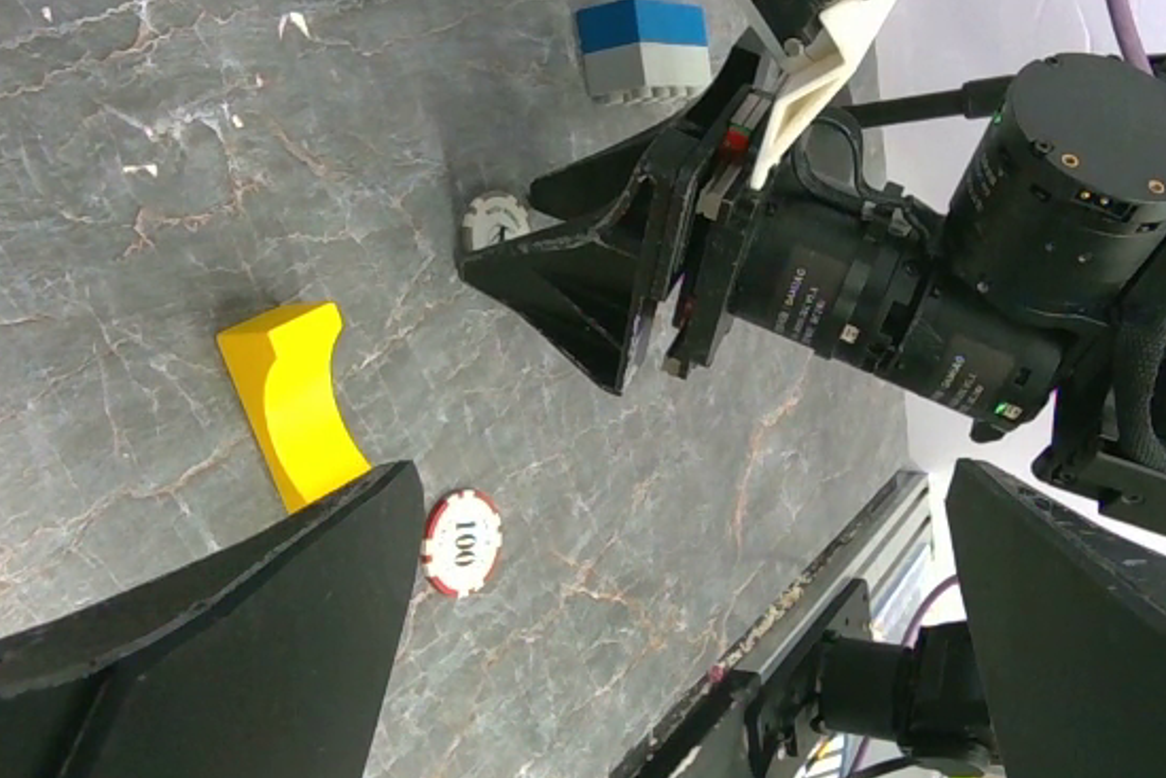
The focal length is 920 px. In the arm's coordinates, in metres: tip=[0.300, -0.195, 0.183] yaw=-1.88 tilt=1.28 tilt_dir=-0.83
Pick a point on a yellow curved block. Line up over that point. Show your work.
Yellow curved block: pixel (278, 348)
Going straight down, the gripper lands at: (115, 470)
Gap right in the picture ≈ 0.030 m
Gap up in the picture ≈ 0.034 m
Picture right, in the arm's axes = (cos(yaw), sin(yaw)) = (cos(-1.88), sin(-1.88)) = (-0.304, -0.953)
Picture up, in the arm's axes = (-sin(yaw), cos(yaw)) = (0.953, -0.304)
Move = gap right * picture right + gap up * picture up = 0.030 * (-0.304, -0.953) + 0.034 * (0.953, -0.304) = (0.023, -0.039) m
Target = tip + move = (0.300, -0.195) + (0.023, -0.039) = (0.323, -0.234) m
Length of the move = sqrt(0.023^2 + (-0.039)^2) = 0.045 m
Lined up already (within 0.02 m)? 0.045 >= 0.02, so no
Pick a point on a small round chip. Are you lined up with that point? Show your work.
Small round chip: pixel (458, 552)
Going straight down, the gripper lands at: (115, 470)
Gap right in the picture ≈ 0.126 m
Gap up in the picture ≈ -0.032 m
Picture right, in the arm's axes = (cos(yaw), sin(yaw)) = (cos(-1.88), sin(-1.88)) = (-0.304, -0.953)
Picture up, in the arm's axes = (-sin(yaw), cos(yaw)) = (0.953, -0.304)
Move = gap right * picture right + gap up * picture up = 0.126 * (-0.304, -0.953) + (-0.032) * (0.953, -0.304) = (-0.069, -0.110) m
Target = tip + move = (0.300, -0.195) + (-0.069, -0.110) = (0.231, -0.305) m
Length of the move = sqrt((-0.069)^2 + (-0.110)^2) = 0.130 m
Lined up (within 0.02 m)? 0.130 >= 0.02, so no
